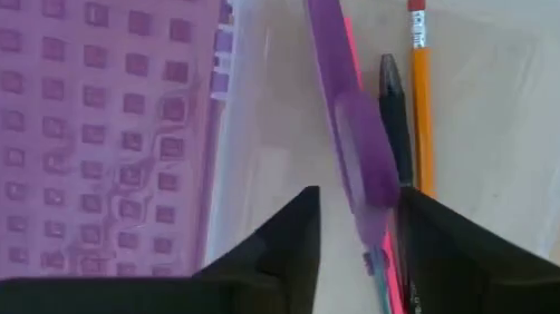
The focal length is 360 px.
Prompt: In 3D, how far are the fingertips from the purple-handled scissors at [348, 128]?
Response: It measures 2.8 centimetres.

